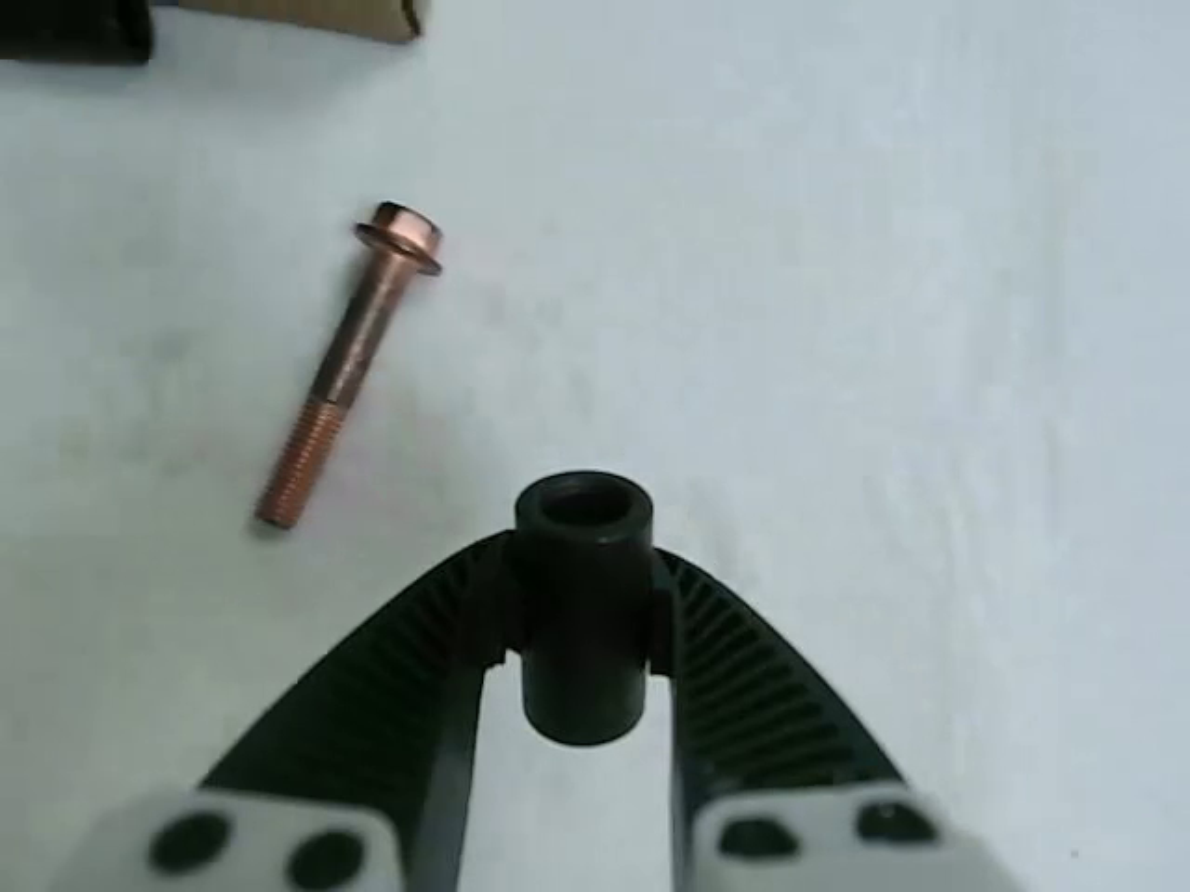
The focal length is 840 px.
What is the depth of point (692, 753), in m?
0.088
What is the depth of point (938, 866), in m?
0.071
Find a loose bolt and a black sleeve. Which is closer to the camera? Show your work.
Loose bolt: at (352, 365), depth ≈ 18.4 cm
Black sleeve: at (586, 686), depth ≈ 12.9 cm
Comparison: 12.9 < 18.4
Closer to the camera: black sleeve
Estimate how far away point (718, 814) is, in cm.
7.7
